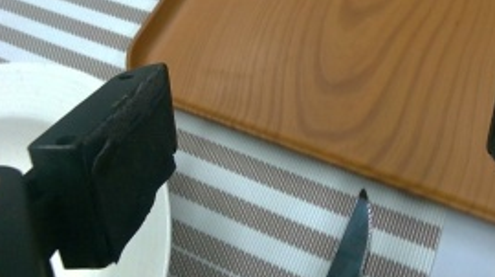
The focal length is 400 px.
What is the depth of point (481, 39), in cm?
23.6
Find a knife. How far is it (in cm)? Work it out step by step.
Pixel: (347, 257)
Edges: (336, 254), (365, 265)
Apparent size = sqrt((365 - 336)**2 + (265 - 254)**2) = 31 px
Physical size ~ 1.4 cm
Depth = focal length * physical size / apparent size = 400 * 1.4 / 31 = 18.1 cm
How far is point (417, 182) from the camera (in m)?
0.20
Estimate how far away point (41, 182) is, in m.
0.07
